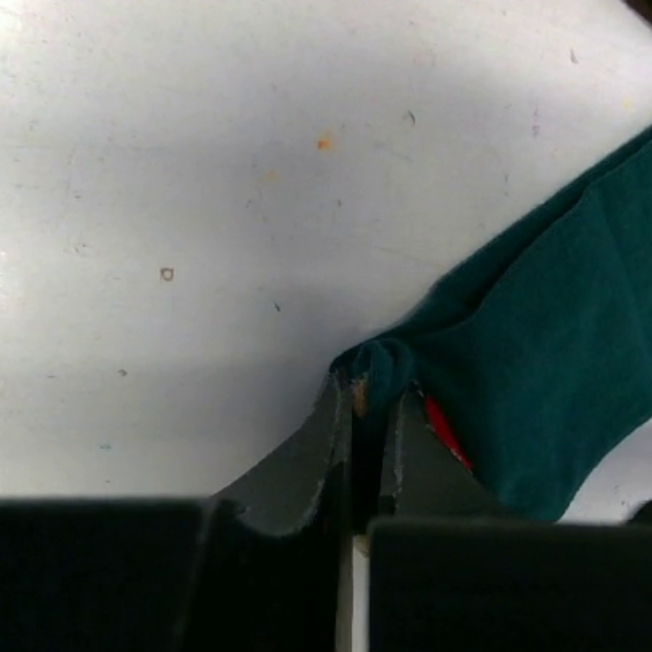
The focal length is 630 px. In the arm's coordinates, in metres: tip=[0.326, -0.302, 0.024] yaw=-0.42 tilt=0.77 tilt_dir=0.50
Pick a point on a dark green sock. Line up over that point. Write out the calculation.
Dark green sock: pixel (554, 341)
Where the gripper would land: (359, 376)
Offset right in the image ≈ 0.056 m
Offset up in the image ≈ 0.003 m
Image right, in the arm's axes = (cos(yaw), sin(yaw)) = (cos(-0.42), sin(-0.42)) = (0.913, -0.408)
Image up, in the arm's axes = (-sin(yaw), cos(yaw)) = (0.408, 0.913)
Move = offset right * image right + offset up * image up = 0.056 * (0.913, -0.408) + 0.003 * (0.408, 0.913) = (0.052, -0.020) m
Target = tip + move = (0.326, -0.302) + (0.052, -0.020) = (0.378, -0.322) m
Distance to move = sqrt(0.052^2 + (-0.020)^2) = 0.056 m
Lined up before the move (within 0.02 m)? 0.056 >= 0.02, so no
